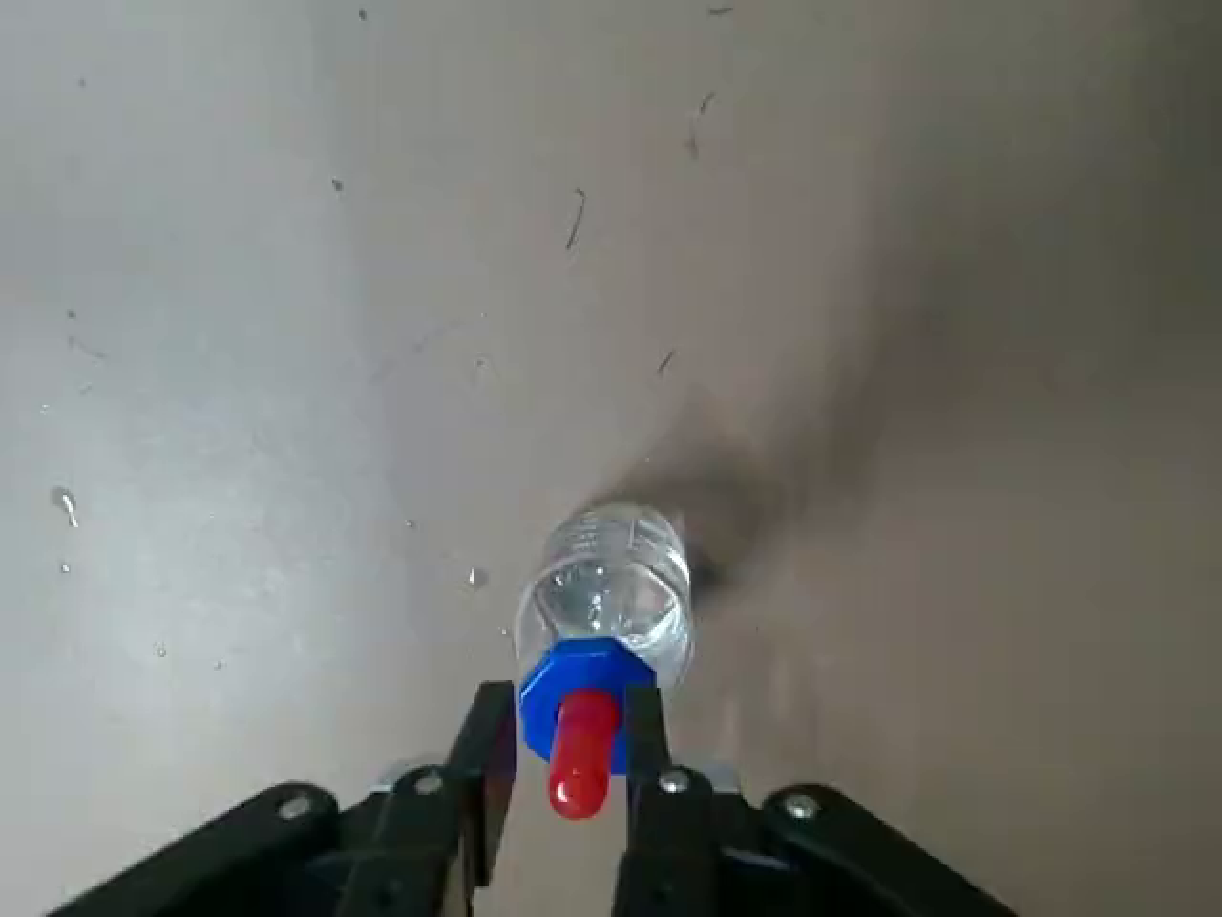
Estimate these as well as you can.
In camera terms, the target is the blue cap at x=596, y=663: what left/right, up/down and forward/back move should the red-topped dropper at x=587, y=721 make to get there? (Unit: cm) Use signs: + is right and up and forward.

[0.2, 1.0, 1.2]

Is the red-topped dropper at x=587, y=721 too wide to grasp if the fingers open to 3 centimeters? Write 1 for yes and 0 for no.

0

